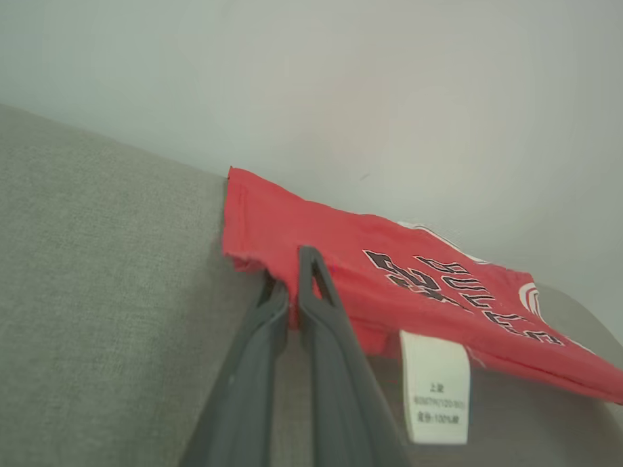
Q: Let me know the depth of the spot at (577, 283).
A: around 0.809 m
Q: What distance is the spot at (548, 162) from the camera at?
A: around 0.582 m
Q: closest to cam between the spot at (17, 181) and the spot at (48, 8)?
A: the spot at (17, 181)
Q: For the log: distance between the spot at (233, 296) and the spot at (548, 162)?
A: around 0.610 m
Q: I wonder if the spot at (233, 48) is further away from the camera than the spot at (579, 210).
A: no
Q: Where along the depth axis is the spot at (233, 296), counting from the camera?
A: around 0.215 m
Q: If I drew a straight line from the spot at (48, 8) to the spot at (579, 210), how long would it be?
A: around 0.906 m
